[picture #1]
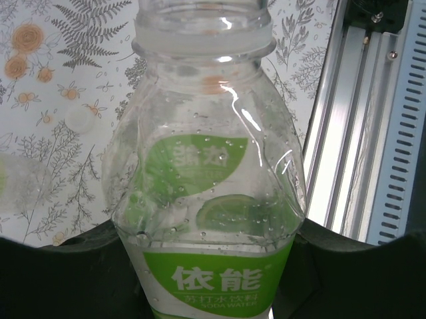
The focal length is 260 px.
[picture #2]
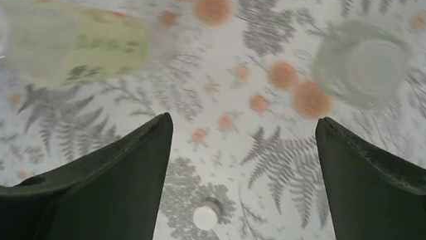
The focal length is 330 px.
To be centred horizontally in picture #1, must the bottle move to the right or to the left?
right

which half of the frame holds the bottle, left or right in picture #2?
left

